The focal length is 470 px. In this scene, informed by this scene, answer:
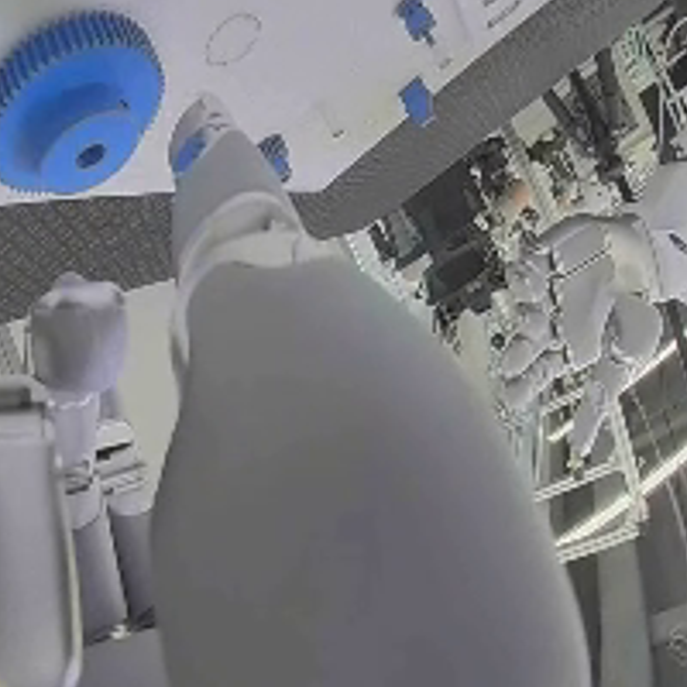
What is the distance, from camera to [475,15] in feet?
0.84

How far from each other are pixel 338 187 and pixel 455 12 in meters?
0.21

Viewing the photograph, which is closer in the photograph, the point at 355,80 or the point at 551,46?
the point at 355,80

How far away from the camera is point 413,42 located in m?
0.25

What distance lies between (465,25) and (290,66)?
0.433 ft

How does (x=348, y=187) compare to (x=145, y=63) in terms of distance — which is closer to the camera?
(x=145, y=63)

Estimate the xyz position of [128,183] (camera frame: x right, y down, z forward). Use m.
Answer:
(-0.098, -0.061, 0.196)

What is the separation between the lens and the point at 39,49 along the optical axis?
0.297 feet

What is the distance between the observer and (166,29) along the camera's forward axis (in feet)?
0.42

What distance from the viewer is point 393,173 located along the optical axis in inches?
20.85

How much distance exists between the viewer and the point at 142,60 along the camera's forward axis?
0.12m

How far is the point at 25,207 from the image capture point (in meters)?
0.16

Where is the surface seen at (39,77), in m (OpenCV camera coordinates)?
(-0.073, -0.056, 0.092)

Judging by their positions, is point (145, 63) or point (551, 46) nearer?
point (145, 63)

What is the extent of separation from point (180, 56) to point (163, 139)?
44 millimetres

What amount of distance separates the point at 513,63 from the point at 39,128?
0.43 meters

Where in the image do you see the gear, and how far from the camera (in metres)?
(73,104), 0.103 metres

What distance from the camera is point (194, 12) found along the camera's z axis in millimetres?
128
